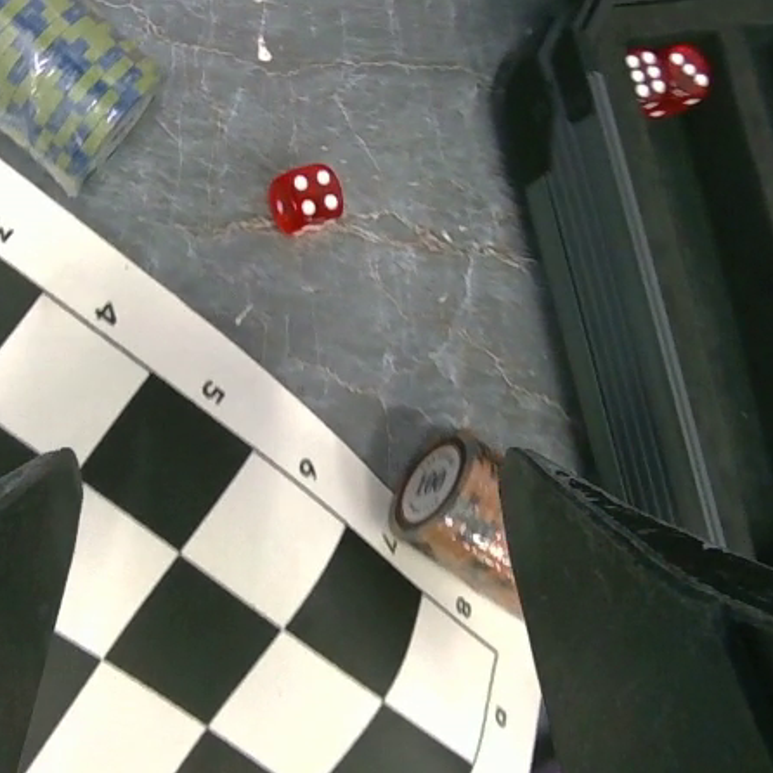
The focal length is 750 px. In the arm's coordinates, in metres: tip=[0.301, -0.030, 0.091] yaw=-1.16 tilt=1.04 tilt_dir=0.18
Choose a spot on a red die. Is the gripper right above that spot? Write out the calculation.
Red die: pixel (305, 193)
Going straight down, the gripper lands at: (203, 468)
Offset right in the picture ≈ 0.027 m
Offset up in the picture ≈ 0.080 m
Picture right, in the arm's axes = (cos(yaw), sin(yaw)) = (cos(-1.16), sin(-1.16)) = (0.399, -0.917)
Picture up, in the arm's axes = (-sin(yaw), cos(yaw)) = (0.917, 0.399)
Move = offset right × picture right + offset up × picture up = 0.027 × (0.399, -0.917) + 0.080 × (0.917, 0.399) = (0.084, 0.007) m
Target = tip + move = (0.301, -0.030) + (0.084, 0.007) = (0.385, -0.023) m
Distance to move = √(0.084² + 0.007²) = 0.084 m
Lined up (within 0.02 m)? 0.084 ≥ 0.02, so no
